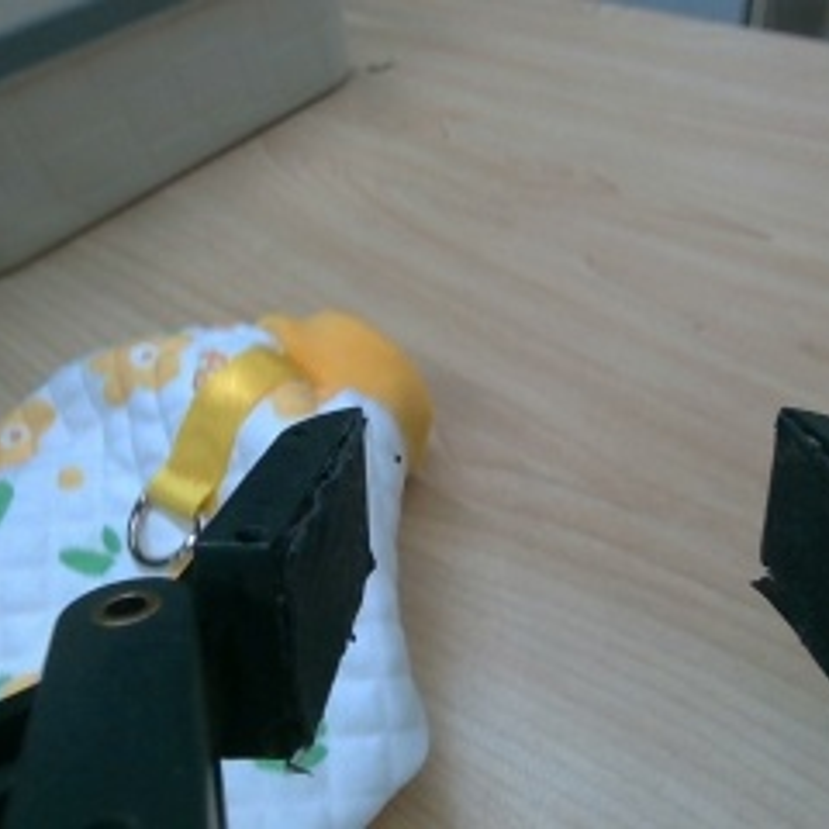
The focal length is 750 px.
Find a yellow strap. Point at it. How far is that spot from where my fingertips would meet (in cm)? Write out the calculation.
Where the fingertips would meet: pixel (562, 457), depth ~ 11.2 cm
Yellow strap: pixel (236, 388), depth ~ 18.3 cm
Ahead = object depth - fingertip depth = 18.3 - 11.2 = 7.1 cm
Right of the fingertips ~ -7.4 cm
Down from the fingertips ~ -1.3 cm
Distance = sqrt(ahead**2 + right**2 + down**2) = sqrt(7.1**2 + (-7.4)**2 + (-1.3)**2) = 10.3 cm
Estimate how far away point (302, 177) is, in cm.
36.6
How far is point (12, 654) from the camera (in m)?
0.17
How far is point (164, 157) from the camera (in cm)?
36.1
